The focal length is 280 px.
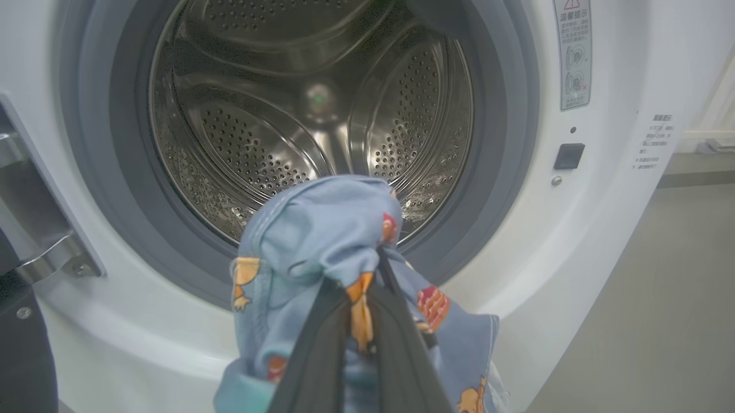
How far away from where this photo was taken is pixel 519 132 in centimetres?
21.7

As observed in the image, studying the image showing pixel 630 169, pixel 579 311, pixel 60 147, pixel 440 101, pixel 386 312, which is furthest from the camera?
pixel 440 101

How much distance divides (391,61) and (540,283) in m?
0.43

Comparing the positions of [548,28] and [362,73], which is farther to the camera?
[362,73]

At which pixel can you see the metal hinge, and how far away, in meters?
(52, 258), 0.192 meters

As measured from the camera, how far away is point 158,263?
23.1 cm

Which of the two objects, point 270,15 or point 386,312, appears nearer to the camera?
point 386,312

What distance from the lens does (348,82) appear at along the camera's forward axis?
1.651 feet

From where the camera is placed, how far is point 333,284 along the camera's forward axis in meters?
0.08

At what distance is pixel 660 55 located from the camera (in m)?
0.18

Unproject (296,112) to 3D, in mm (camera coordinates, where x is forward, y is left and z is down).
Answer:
(516, 132, -201)

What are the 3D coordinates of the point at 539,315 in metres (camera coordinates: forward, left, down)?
(0.314, -0.194, 0.106)

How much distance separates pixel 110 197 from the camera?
19.6 cm

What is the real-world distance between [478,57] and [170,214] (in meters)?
0.28

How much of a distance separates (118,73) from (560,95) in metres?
0.30

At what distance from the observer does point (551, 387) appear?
20.72 inches

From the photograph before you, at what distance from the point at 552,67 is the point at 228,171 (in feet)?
1.78

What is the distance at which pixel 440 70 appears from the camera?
0.52 meters
